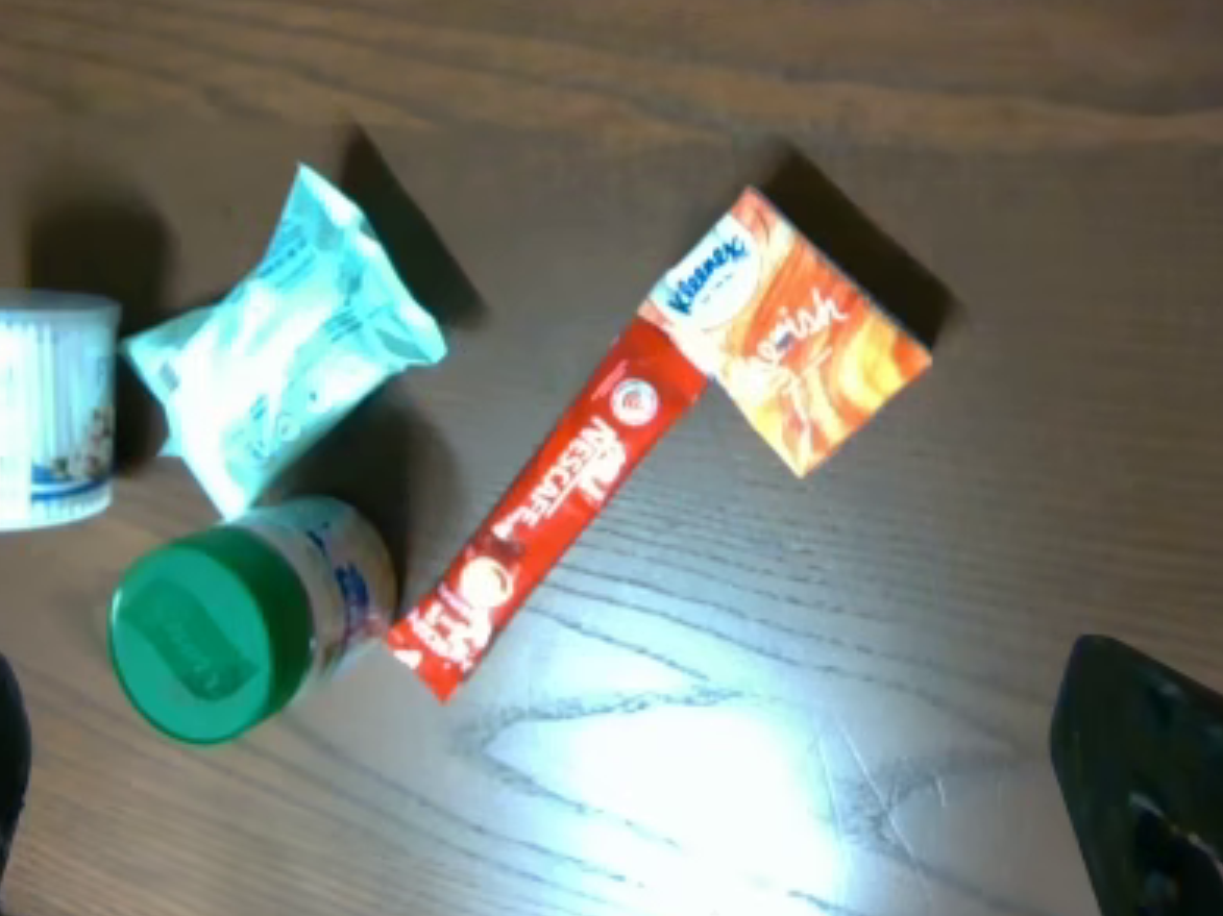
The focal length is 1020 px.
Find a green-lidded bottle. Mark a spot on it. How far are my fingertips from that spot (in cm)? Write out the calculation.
Where the fingertips would meet: at (520, 736), depth ≈ 9.5 cm
Green-lidded bottle: at (251, 604), depth ≈ 31.0 cm
Ahead = object depth - fingertip depth = 31.0 - 9.5 = 21.5 cm
Right of the fingertips ≈ -8.3 cm
Down from the fingertips ≈ 3.9 cm
Total distance = sqrt(ahead^2 + right^2 + down^2) = sqrt(21.5^2 + (-8.3)^2 + 3.9^2) = 23.4 cm
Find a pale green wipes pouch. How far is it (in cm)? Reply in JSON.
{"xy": [258, 367], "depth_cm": 36.6}
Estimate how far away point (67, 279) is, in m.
0.437
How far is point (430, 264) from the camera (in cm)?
37.1
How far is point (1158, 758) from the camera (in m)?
0.080
